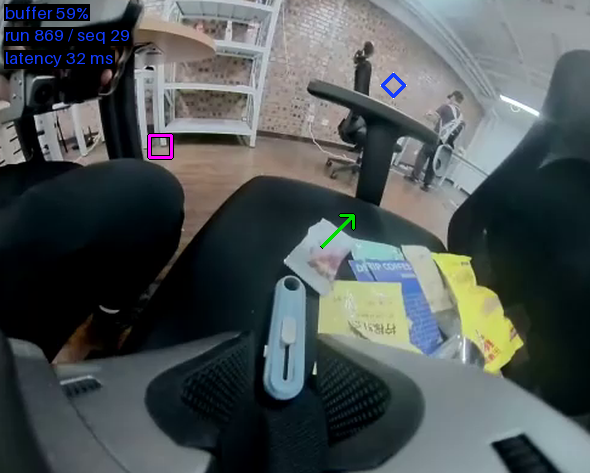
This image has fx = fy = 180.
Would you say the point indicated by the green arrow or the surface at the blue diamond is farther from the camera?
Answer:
The surface at the blue diamond
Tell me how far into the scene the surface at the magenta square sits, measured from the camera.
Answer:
Around 1.46 m
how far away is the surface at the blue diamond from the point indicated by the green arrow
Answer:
Around 3.37 m
